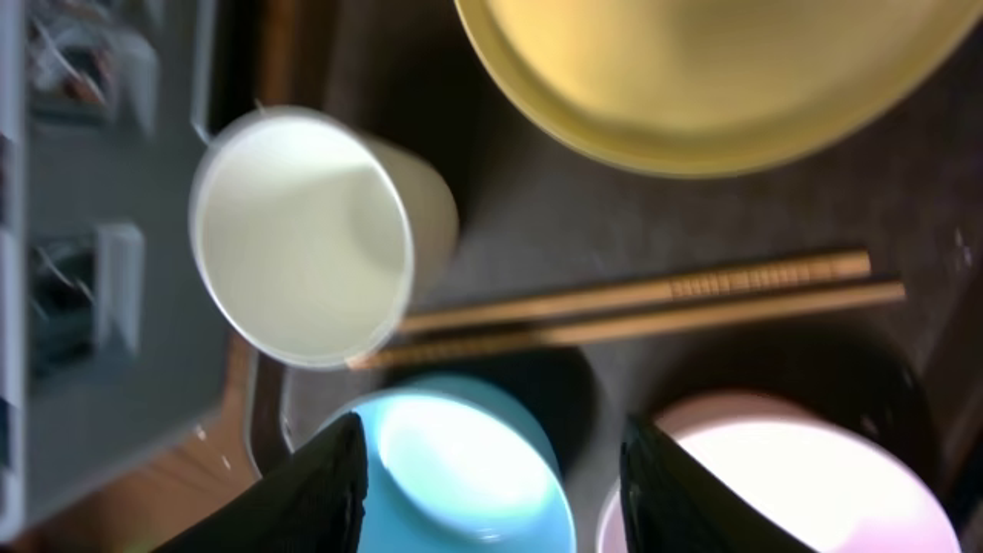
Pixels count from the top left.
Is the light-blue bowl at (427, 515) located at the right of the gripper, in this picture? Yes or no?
no
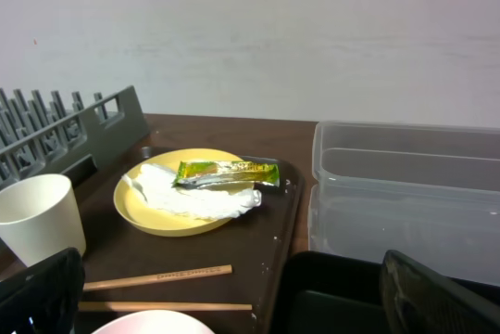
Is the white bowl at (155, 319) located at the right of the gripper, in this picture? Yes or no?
no
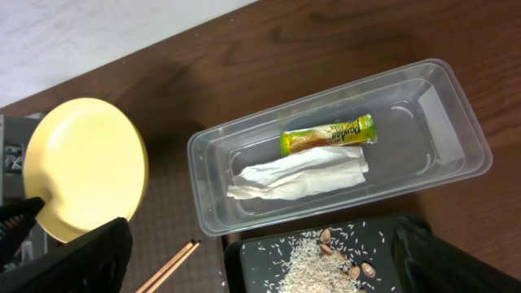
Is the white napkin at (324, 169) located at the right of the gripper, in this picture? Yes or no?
yes
